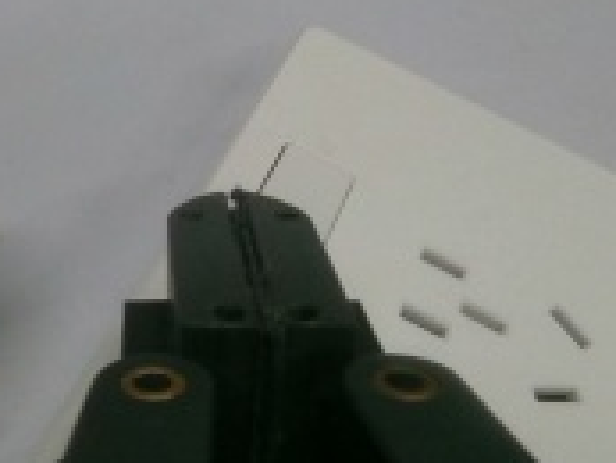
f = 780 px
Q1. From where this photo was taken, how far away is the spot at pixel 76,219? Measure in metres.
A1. 0.147

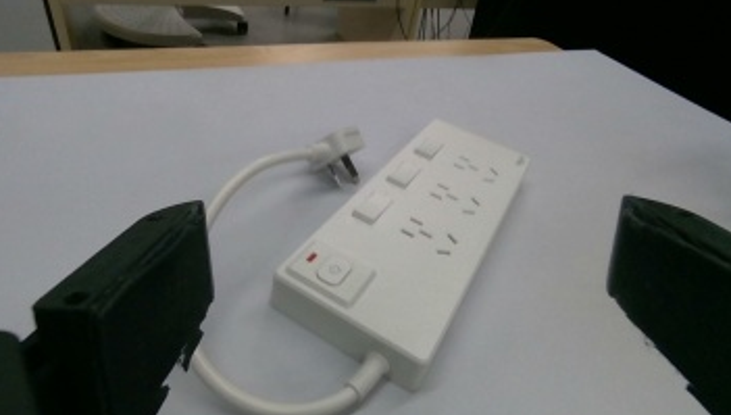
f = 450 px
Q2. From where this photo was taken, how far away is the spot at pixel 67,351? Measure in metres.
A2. 0.060

